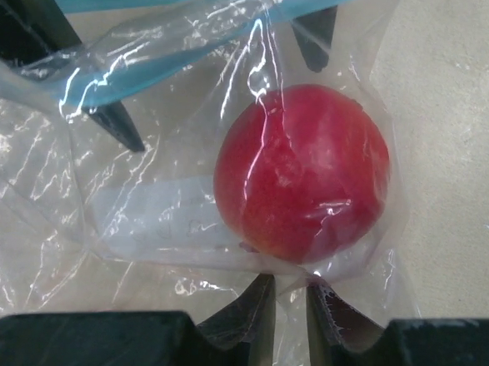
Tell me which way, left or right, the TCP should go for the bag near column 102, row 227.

Left

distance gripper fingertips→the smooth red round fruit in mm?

Approximately 54 millimetres

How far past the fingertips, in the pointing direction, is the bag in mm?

Approximately 46 millimetres

